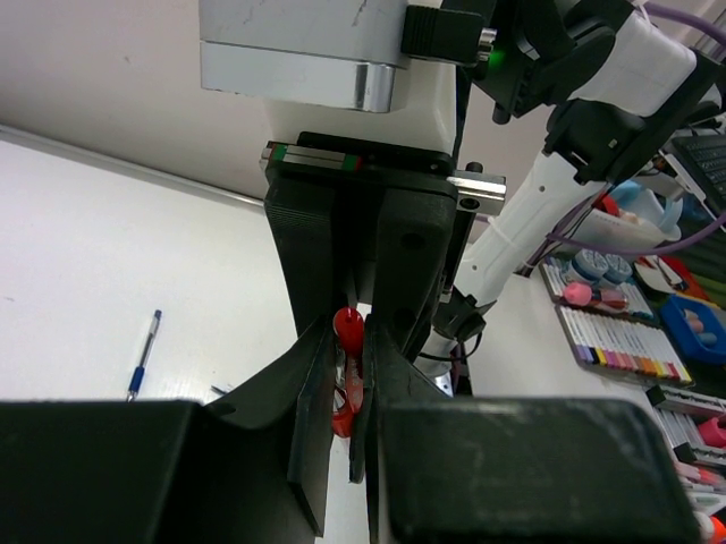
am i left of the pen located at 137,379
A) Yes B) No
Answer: B
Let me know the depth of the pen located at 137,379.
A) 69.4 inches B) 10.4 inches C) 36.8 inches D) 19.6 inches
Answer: D
